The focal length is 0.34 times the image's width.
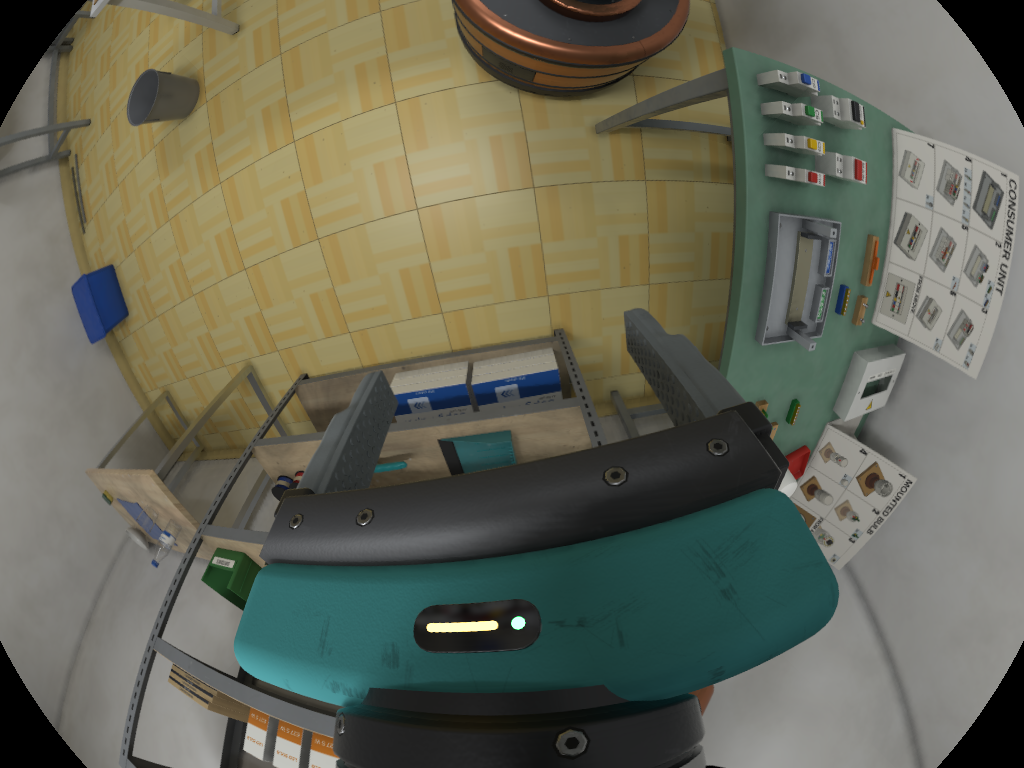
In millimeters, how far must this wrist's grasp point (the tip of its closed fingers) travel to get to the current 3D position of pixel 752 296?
475

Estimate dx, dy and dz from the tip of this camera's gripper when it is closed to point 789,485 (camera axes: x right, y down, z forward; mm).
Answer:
(510, 196, 316)

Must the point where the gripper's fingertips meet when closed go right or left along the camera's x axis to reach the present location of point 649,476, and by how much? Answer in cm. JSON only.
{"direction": "right", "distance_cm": 2.8}

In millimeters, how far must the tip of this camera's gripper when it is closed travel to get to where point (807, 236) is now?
517

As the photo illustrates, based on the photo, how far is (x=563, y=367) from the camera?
132.5 cm

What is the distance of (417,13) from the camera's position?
643 millimetres

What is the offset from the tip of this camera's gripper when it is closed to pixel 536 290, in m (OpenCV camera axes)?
(0.095, -0.337, 1.100)

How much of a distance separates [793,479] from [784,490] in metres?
0.029

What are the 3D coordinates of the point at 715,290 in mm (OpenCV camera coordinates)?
(865, -397, 1256)

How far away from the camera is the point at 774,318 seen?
44.0cm

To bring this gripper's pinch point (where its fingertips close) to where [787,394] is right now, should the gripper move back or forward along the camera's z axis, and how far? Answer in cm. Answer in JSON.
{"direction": "forward", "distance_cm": 38.2}

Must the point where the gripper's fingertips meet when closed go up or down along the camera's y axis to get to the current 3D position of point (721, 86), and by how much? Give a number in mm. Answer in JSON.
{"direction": "up", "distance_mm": 430}

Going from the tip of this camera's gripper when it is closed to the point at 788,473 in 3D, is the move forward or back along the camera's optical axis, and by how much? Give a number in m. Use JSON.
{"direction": "forward", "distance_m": 0.333}

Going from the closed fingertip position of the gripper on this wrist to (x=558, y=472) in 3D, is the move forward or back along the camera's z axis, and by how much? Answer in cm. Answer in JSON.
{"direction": "back", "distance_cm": 9.0}

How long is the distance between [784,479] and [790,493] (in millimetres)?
40

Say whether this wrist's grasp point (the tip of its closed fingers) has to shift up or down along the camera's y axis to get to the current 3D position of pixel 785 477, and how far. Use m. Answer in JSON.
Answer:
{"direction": "down", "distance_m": 0.184}

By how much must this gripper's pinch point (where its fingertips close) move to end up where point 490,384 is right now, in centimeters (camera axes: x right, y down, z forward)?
(-6.9, 1.3, 101.7)

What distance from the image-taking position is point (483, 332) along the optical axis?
1340mm

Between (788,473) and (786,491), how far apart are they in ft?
0.114

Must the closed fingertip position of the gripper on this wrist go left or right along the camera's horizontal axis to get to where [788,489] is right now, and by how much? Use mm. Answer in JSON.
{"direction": "right", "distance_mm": 512}
